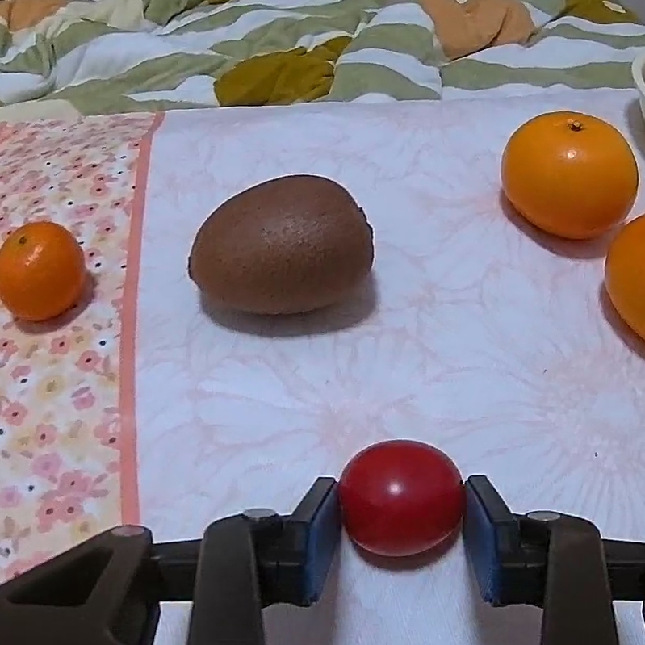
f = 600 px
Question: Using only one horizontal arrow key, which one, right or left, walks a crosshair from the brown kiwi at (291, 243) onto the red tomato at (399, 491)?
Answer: right

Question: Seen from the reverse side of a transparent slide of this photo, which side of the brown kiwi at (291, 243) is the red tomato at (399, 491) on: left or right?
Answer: left

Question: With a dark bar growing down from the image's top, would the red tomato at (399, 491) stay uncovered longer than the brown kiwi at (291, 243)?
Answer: yes

